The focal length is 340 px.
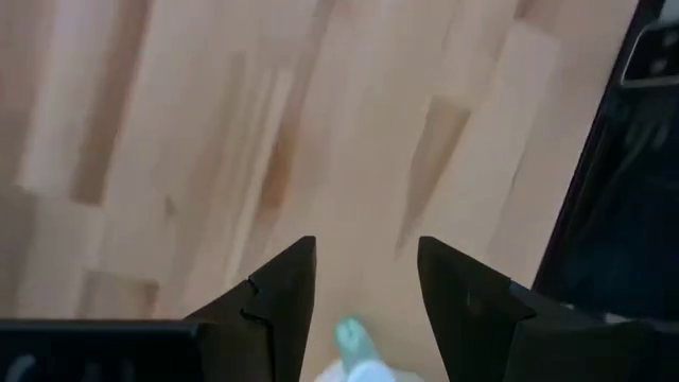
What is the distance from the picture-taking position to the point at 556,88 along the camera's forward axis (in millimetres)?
273

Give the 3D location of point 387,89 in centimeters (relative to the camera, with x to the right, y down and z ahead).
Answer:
(3.3, -7.4, 24.5)

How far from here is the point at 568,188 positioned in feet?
0.951

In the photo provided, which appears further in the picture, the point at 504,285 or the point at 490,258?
the point at 490,258

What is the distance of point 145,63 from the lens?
211mm

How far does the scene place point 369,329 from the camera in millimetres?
270

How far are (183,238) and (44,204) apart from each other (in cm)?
8.4

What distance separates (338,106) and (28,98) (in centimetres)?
18.8

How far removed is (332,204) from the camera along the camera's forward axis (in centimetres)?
25.0

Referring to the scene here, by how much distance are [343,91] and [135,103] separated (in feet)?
0.438

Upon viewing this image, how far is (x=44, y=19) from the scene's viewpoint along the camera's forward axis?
19.7cm

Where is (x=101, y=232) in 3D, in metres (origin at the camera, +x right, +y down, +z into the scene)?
(-0.156, 0.025, 0.220)

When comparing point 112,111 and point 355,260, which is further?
point 355,260

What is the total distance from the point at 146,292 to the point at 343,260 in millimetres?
137

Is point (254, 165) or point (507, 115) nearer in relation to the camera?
point (254, 165)

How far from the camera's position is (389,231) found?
26.2 cm

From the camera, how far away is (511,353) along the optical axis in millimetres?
60

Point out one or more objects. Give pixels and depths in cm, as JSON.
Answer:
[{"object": "bottle", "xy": [355, 348], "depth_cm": 25.1}]
